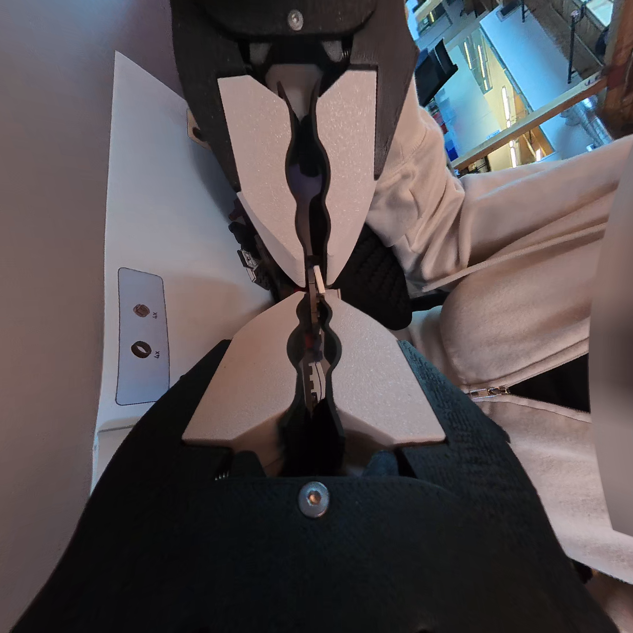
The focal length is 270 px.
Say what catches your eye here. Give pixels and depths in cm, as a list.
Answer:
- cream hoodie (497, 274): 26.7 cm
- open white instruction booklet (154, 205): 13.0 cm
- thin grey toothed plate (312, 376): 14.4 cm

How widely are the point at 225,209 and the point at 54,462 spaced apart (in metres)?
0.14

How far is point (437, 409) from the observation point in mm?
70

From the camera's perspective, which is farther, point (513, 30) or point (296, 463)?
point (513, 30)

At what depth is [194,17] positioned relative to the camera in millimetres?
95

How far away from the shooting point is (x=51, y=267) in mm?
93

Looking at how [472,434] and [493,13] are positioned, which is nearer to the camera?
[472,434]

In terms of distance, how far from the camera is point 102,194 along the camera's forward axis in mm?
113

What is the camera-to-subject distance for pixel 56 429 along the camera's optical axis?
0.08m

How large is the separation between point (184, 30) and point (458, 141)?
6.23 meters

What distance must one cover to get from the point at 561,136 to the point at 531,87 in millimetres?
916

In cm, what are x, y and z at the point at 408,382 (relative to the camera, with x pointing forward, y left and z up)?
(7.8, -2.7, -2.0)

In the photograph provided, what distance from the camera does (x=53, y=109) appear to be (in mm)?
109

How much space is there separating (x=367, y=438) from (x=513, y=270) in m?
0.27

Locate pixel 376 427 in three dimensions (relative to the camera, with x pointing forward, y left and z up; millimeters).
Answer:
(66, -15, -28)

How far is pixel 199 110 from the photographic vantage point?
104mm

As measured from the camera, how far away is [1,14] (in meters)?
0.10

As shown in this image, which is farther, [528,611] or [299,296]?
[299,296]
